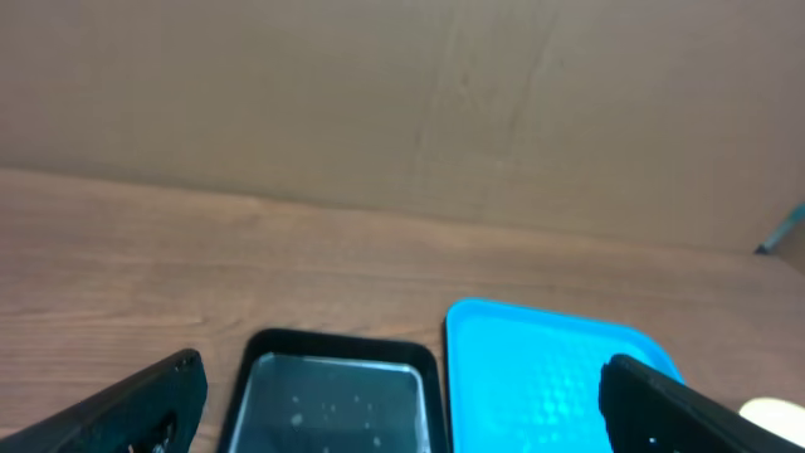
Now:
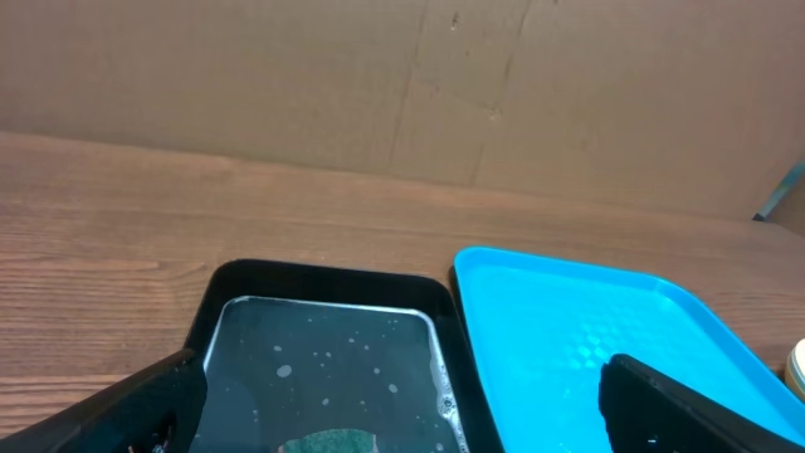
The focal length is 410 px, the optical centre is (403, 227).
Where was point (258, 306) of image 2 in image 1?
[280, 363]
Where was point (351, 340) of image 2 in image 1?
[351, 395]
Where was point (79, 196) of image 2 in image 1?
[137, 248]
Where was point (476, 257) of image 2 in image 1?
[468, 309]
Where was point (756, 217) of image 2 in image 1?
[759, 249]
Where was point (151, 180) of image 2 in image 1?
[193, 228]
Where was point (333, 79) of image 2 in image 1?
[351, 134]
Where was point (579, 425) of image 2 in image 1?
out of view
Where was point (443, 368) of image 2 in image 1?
[424, 423]
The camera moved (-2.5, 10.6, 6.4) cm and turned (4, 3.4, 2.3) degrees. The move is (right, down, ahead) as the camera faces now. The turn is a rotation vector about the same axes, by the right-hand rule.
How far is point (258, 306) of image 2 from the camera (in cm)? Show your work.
In image 1: (280, 363)
Lens distortion: small
With the camera's turn undone = (280, 363) rotated by (-4, -3.4, -2.3) degrees = (256, 404)
Shift in y = 404 − 306 = 98 px
Pixels from centre = 404 − 227 = 177 px
Depth = (focal length × move down − pixels from centre × move ahead) / shift = (410 × 10.6 − 177 × 6.4) / 98 = (4346 − 1132.8) / 98 = 3213.2 / 98 = 32.8 cm
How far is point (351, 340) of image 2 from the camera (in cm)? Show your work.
In image 1: (351, 395)
Lens distortion: small
With the camera's turn undone = (351, 395) rotated by (-4, -3.4, -2.3) degrees = (332, 434)
Shift in y = 434 − 340 = 94 px
Pixels from centre = 434 − 227 = 207 px
Depth = (focal length × move down − pixels from centre × move ahead) / shift = (410 × 10.6 − 207 × 6.4) / 94 = (4346 − 1324.8) / 94 = 3021.2 / 94 = 32.1 cm
